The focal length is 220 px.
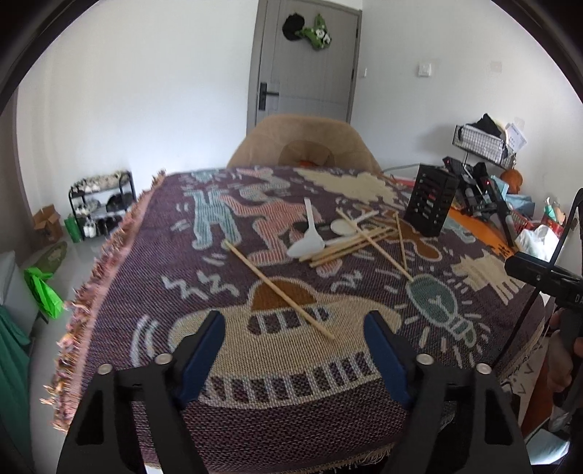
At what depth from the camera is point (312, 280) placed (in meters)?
0.25

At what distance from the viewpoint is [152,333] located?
0.570ft

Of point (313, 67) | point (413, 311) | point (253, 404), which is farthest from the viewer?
point (313, 67)

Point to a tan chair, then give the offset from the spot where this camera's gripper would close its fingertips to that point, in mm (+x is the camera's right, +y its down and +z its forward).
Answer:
(302, 142), offset (37, -463, 662)

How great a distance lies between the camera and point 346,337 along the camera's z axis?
197 millimetres

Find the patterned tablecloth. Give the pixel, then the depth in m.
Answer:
[146, 255], 0.259 m

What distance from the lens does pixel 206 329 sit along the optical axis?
3.52 inches

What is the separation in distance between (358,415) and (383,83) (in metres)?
1.79

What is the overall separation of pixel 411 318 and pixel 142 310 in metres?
0.29

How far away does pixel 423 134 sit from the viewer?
980 millimetres

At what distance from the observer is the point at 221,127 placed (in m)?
1.51

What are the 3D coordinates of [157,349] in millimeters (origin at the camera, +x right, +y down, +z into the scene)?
(-123, 86, 162)

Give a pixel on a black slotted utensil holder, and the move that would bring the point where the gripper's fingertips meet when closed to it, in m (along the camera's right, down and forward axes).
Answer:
[432, 204], offset (0.254, -0.124, 0.216)

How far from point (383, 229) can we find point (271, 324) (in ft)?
0.89

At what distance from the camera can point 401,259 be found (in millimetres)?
306

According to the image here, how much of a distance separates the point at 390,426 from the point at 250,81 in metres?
1.93

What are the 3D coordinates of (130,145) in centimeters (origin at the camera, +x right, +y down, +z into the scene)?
(-134.8, -89.2, 132.7)

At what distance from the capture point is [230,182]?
49.7 cm

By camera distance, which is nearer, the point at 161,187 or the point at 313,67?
the point at 161,187

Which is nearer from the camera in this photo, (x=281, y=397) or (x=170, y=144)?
(x=281, y=397)
